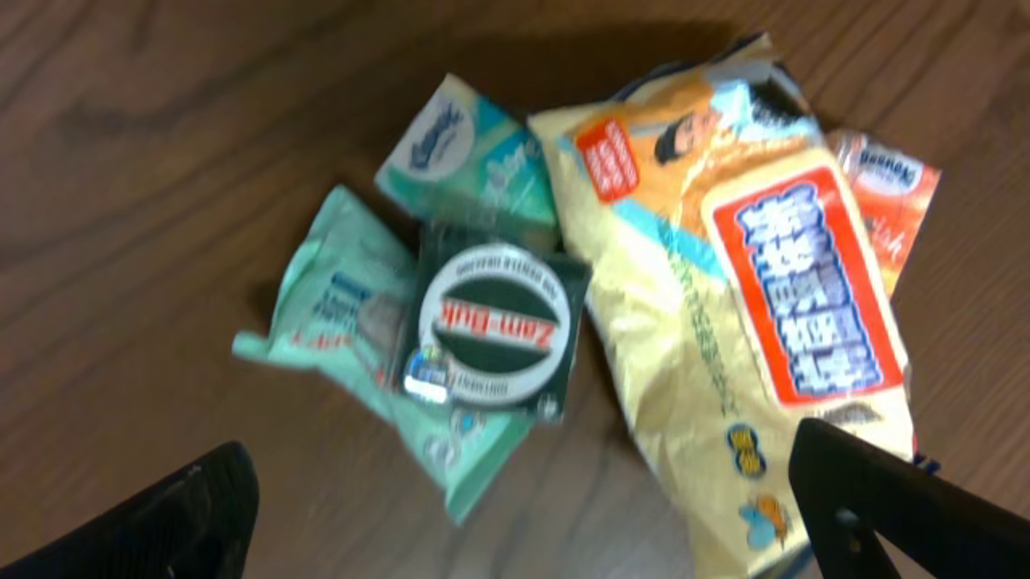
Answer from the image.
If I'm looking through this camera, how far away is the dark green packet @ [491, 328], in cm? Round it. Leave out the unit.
19
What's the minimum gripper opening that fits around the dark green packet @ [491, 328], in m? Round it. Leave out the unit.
0.06
